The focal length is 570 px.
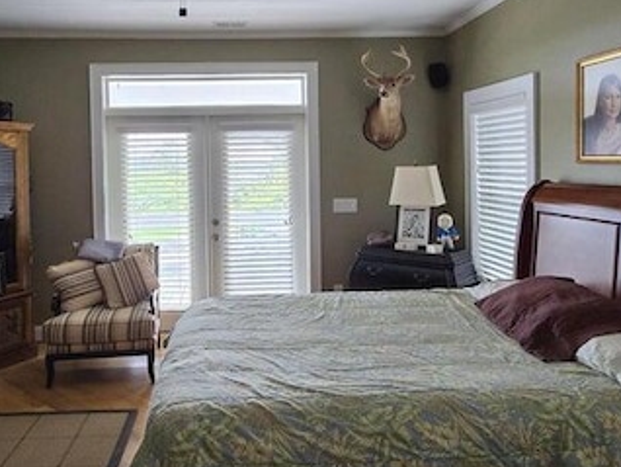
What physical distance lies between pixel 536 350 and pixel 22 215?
353cm

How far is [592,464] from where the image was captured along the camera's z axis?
184 centimetres

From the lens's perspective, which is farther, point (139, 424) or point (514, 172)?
point (514, 172)

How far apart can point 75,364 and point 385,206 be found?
279cm

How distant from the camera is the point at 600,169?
3.14m

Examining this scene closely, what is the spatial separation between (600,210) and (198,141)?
9.87 ft

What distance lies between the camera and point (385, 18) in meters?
4.45

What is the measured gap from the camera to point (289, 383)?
1935mm

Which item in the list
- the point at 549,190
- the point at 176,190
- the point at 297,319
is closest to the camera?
the point at 297,319

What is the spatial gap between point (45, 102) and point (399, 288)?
10.4 ft

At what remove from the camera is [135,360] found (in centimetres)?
428

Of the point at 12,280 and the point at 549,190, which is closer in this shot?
the point at 549,190

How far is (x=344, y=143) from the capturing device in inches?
190

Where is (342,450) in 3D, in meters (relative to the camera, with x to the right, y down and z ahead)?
(0.08, 0.62, 1.75)

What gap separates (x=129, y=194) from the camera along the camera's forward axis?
462cm

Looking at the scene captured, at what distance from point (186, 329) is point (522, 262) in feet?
6.48

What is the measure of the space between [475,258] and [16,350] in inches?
138

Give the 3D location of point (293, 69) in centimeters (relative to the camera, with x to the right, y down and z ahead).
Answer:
(-16, -140, 470)

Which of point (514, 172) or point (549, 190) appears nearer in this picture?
point (549, 190)

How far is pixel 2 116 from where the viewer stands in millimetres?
3986

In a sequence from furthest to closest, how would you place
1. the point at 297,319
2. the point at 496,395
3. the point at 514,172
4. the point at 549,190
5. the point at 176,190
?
the point at 176,190 > the point at 514,172 > the point at 549,190 > the point at 297,319 > the point at 496,395

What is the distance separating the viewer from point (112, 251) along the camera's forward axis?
4.13 meters

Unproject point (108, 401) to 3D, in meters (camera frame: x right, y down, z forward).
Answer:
(-1.28, 1.04, 3.54)
